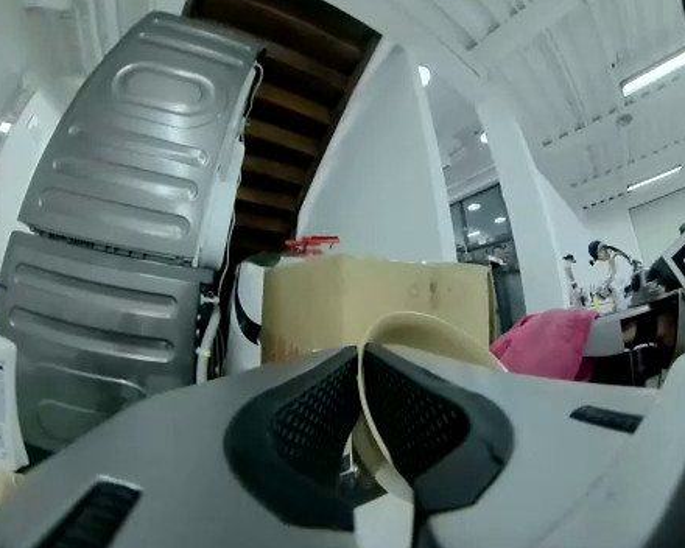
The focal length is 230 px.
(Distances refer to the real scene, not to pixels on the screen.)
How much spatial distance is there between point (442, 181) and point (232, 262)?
1.921 metres

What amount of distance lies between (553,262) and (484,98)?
140.3cm

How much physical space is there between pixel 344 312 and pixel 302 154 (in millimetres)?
1630

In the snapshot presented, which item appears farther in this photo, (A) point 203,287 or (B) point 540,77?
(B) point 540,77

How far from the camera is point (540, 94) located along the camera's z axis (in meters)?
1.389

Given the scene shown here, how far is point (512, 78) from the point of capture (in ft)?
4.287

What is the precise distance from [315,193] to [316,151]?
0.429 metres

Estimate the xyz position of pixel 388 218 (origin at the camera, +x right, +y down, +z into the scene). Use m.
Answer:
(0.235, -0.280, 1.160)

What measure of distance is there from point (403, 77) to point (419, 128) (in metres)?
0.471

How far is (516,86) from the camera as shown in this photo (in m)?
1.375

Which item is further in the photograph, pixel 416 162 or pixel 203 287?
pixel 416 162

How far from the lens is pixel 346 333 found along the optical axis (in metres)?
0.391

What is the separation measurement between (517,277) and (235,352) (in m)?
1.881

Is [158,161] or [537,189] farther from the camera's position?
[537,189]

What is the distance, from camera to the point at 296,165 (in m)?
1.785

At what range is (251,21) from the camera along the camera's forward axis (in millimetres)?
880

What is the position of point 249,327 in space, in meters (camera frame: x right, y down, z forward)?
(-0.468, 0.282, 1.187)

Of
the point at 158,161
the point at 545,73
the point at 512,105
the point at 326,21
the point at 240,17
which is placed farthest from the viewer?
the point at 512,105

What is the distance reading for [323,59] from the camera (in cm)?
120.0

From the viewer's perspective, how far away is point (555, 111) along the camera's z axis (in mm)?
1547

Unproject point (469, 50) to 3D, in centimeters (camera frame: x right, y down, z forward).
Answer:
(97.1, -168.3, 113.1)

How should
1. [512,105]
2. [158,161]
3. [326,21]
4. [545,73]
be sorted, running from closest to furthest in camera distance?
[158,161] → [326,21] → [545,73] → [512,105]

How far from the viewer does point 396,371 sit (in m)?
0.091
